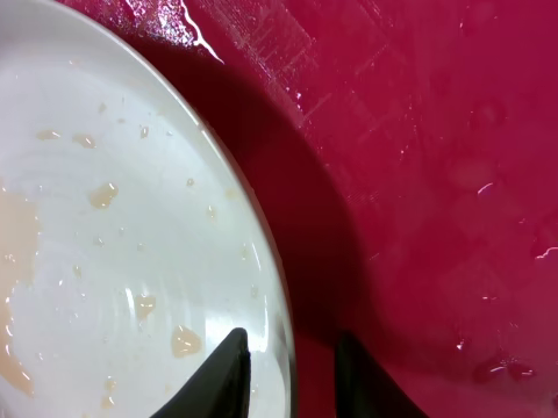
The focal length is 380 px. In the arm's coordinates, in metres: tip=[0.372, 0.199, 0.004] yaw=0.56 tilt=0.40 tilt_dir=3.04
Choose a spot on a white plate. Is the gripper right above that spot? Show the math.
White plate: at (30, 73)
Where the gripper would land: (300, 331)
Error right in the image ≈ -0.087 m
Error up in the image ≈ 0.071 m
Image right, in the arm's axes = (cos(yaw), sin(yaw)) = (cos(0.56), sin(0.56)) = (0.847, 0.531)
Image up, in the arm's axes = (-sin(yaw), cos(yaw)) = (-0.531, 0.847)
Move = error right × image right + error up × image up = -0.087 × (0.847, 0.531) + 0.071 × (-0.531, 0.847) = (-0.111, 0.014) m
Target = tip + move = (0.372, 0.199) + (-0.111, 0.014) = (0.261, 0.213) m
Length of the move = √((-0.111)² + 0.014²) = 0.112 m
Lined up (within 0.02 m)? 0.112 ≥ 0.02, so no
